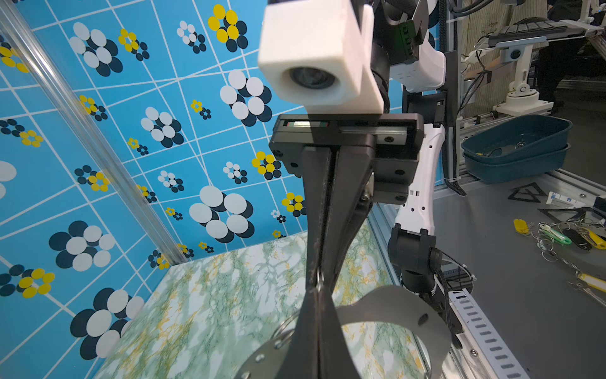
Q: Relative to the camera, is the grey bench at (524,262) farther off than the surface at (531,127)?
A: No
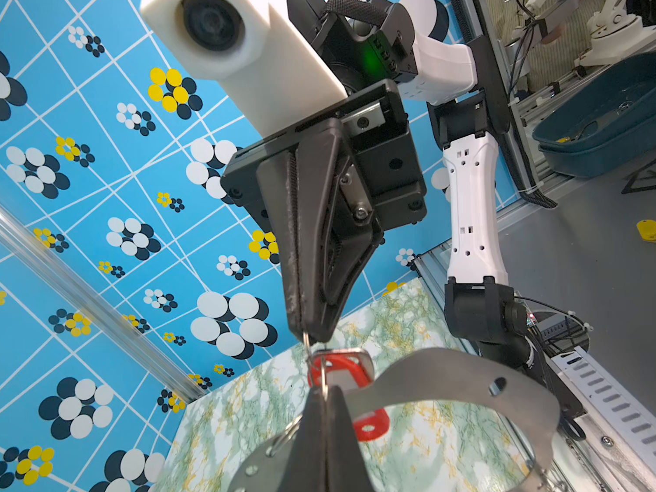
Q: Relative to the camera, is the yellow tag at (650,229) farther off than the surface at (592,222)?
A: No
